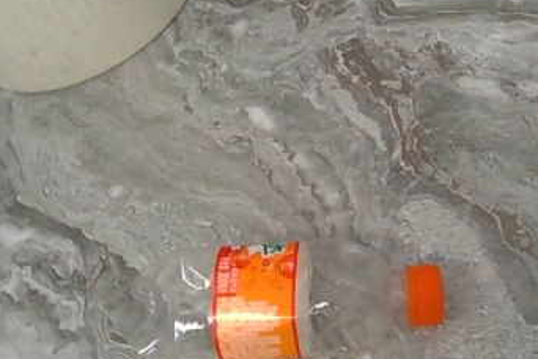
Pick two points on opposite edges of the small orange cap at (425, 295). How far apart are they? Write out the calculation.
Real size ~ 2.9 cm
Endpoints: (425, 265), (425, 326)
Apparent size = 326 - 265 = 61 px
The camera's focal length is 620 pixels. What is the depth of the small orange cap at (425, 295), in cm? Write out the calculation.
Distance = focal length * real size / apparent size = 620 * 2.9 / 61 = 29.5 cm
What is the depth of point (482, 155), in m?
0.374
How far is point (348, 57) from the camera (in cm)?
45.8
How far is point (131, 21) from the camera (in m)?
0.508
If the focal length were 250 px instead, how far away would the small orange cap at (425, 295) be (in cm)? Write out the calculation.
Distance = focal length * real size / apparent size = 250 * 2.9 / 61 = 11.9 cm
